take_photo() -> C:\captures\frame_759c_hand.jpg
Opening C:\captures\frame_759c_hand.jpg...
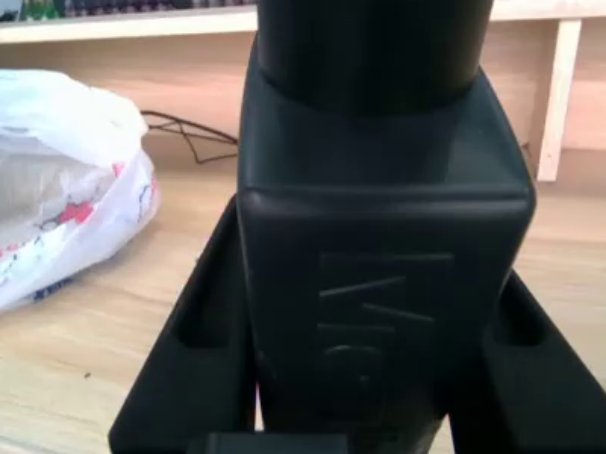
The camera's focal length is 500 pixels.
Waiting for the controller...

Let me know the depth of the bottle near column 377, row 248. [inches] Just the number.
2.4
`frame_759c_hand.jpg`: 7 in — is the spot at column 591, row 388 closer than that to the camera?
Yes
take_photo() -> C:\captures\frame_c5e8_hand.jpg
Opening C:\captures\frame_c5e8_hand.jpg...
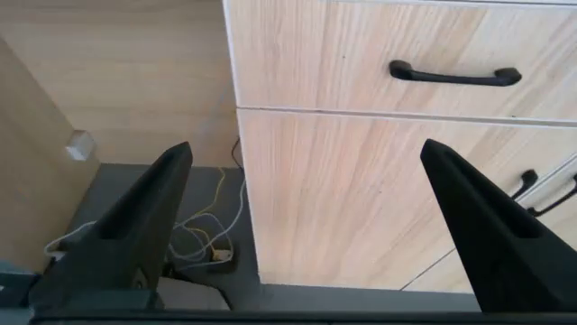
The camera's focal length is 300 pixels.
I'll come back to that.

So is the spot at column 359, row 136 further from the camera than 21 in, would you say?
No
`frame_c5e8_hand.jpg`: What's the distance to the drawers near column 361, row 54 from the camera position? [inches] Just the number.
12.2
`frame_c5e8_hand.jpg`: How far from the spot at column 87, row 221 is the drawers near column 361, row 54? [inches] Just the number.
46.7
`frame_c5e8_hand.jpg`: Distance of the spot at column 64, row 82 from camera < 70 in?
Yes
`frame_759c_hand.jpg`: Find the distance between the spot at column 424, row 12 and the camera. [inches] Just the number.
2.2
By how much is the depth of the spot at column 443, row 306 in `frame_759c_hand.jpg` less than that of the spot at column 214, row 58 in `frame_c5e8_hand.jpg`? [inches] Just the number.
29.0
